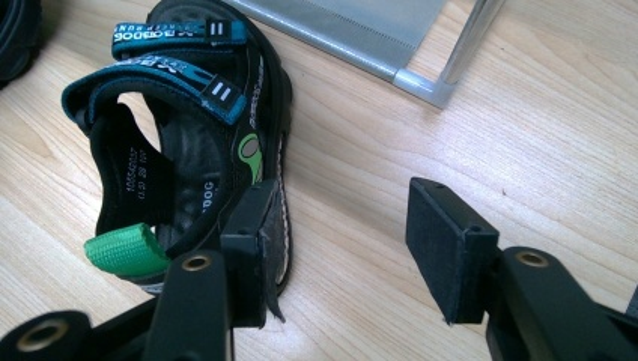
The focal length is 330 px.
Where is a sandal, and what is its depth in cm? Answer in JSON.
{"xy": [193, 29], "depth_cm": 16.5}
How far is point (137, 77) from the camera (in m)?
0.124
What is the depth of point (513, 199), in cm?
18.4
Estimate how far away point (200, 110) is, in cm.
13.0
